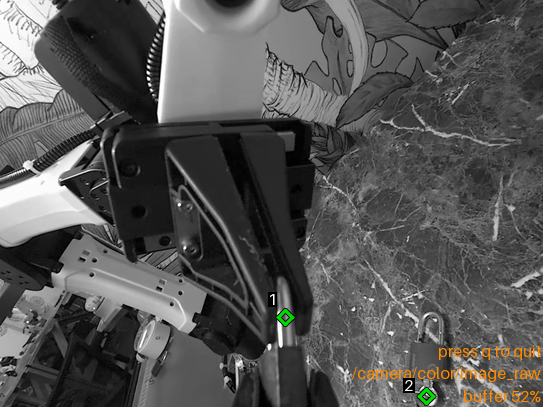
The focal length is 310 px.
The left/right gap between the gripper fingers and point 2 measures 152 mm right.
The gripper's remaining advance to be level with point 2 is 140 mm.
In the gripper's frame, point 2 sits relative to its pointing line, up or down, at 213 mm down.
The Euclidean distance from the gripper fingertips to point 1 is 23 mm.
